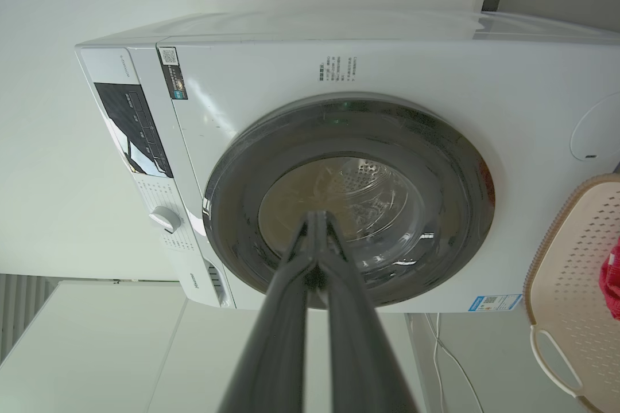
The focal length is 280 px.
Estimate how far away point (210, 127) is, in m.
0.415
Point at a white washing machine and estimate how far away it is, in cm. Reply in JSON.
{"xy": [421, 121], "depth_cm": 35.8}
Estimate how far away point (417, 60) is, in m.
0.352
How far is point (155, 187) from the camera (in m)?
0.501
